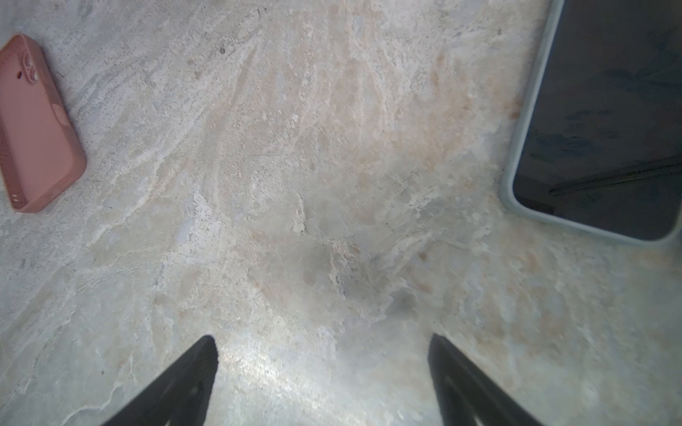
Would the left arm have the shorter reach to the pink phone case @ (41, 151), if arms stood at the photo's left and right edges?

yes

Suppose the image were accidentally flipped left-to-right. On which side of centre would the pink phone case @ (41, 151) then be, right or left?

right

